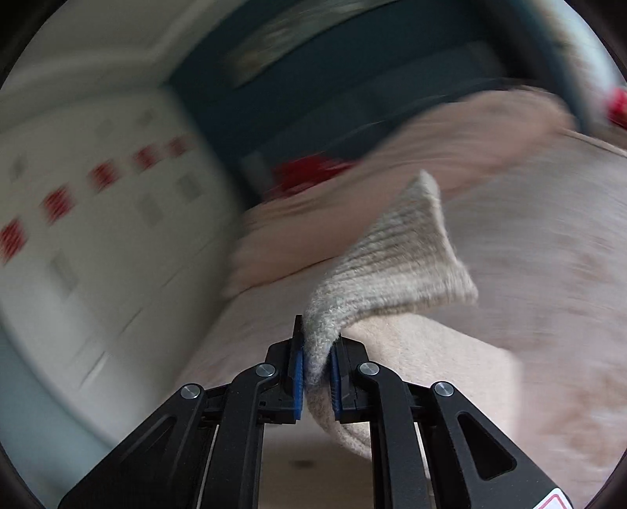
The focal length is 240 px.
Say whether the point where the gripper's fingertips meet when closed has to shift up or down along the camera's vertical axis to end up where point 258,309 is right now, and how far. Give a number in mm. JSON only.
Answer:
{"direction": "down", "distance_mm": 117}

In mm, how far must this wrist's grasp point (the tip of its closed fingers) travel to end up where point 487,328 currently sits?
303

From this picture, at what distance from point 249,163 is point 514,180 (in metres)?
1.758

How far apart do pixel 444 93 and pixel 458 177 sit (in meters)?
0.939

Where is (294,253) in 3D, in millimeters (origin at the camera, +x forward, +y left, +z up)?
(865, 66, 37)

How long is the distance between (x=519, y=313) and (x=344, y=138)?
147.7cm

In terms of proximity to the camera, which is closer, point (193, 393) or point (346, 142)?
point (193, 393)

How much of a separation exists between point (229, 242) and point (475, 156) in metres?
1.790

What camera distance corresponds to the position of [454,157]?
2.190 ft

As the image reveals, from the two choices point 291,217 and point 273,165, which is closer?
point 291,217

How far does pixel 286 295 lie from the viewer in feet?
2.536

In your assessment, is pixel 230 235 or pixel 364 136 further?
pixel 230 235

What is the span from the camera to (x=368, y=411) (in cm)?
6.3

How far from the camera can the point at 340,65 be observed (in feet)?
3.980

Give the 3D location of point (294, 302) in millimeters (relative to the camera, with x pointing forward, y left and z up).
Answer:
(704, 55, -111)

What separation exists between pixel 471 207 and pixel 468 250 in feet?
0.685

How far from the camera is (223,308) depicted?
1646 millimetres

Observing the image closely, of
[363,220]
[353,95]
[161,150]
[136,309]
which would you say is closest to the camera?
[363,220]

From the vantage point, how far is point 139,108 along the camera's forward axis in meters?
1.381

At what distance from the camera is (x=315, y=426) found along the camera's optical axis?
31.4 centimetres

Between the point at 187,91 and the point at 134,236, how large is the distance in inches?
59.96

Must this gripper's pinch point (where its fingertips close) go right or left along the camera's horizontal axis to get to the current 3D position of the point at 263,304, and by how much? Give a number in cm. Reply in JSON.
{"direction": "left", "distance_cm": 17.1}

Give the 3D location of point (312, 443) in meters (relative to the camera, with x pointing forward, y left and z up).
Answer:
(0.285, 0.002, -0.263)

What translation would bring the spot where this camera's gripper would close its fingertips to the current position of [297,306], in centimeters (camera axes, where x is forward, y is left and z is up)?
(54.5, 4.6, -8.2)

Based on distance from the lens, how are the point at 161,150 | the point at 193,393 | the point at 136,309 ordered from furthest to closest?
the point at 161,150 → the point at 136,309 → the point at 193,393

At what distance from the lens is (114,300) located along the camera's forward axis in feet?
3.278

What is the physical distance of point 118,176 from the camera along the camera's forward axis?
118.0cm
